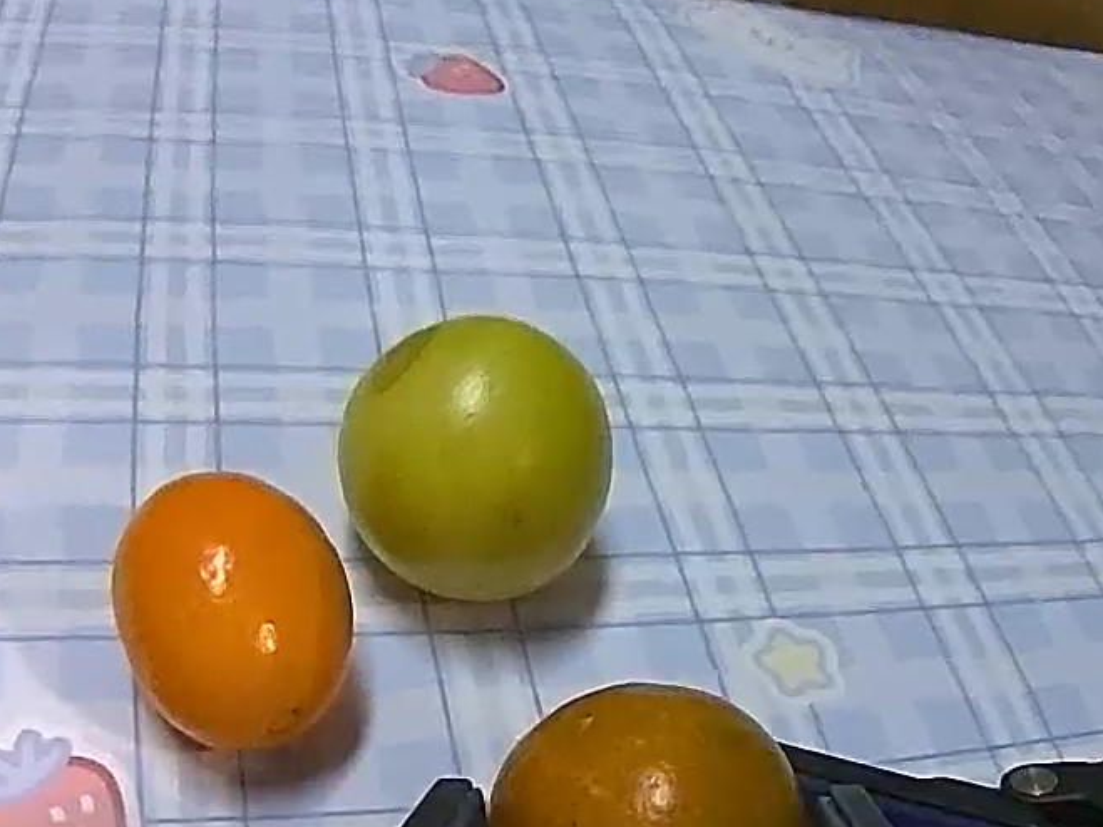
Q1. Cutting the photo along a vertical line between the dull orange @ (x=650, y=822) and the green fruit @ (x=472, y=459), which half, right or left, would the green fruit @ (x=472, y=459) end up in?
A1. Left

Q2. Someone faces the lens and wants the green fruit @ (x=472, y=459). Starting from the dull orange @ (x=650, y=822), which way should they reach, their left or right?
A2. Right

